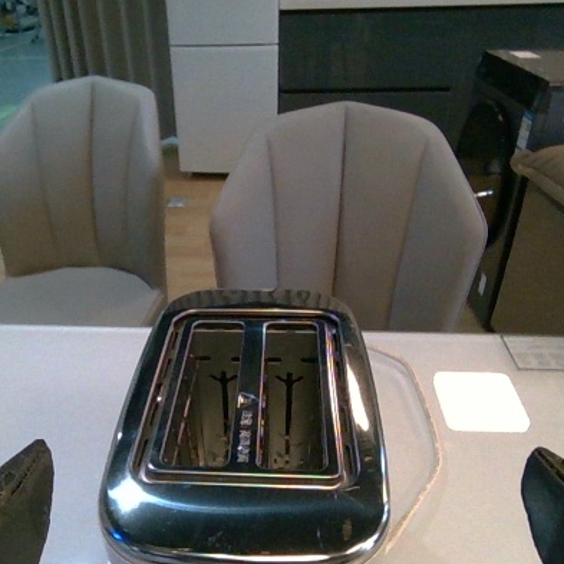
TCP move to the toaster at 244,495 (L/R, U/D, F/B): left: 0 inches, down: 6 inches and forward: 5 inches
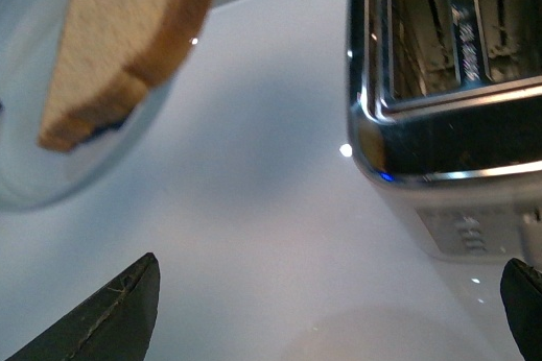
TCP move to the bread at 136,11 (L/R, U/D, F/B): left: 3 inches, up: 2 inches and forward: 6 inches
